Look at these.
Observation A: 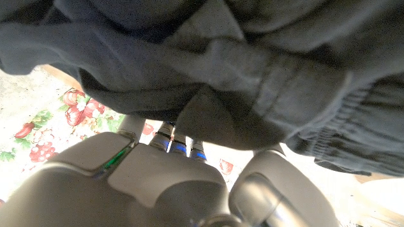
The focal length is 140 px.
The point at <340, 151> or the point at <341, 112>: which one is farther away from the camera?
the point at <340, 151>
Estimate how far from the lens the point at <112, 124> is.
49.7 cm
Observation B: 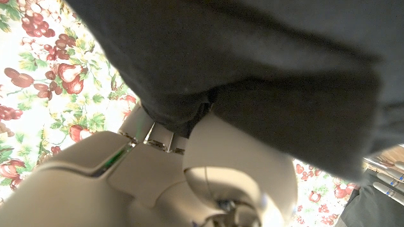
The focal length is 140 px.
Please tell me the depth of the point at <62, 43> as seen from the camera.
42.0 cm
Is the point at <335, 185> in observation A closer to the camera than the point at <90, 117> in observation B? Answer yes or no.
yes
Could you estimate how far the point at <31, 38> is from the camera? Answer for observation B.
38.0 cm
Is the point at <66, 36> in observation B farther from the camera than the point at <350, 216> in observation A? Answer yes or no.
no
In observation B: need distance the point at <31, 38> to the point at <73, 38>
9.0 cm
